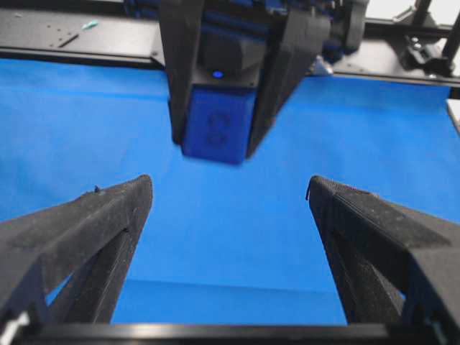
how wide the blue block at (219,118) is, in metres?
0.029 m

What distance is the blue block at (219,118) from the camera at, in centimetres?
20.8 cm

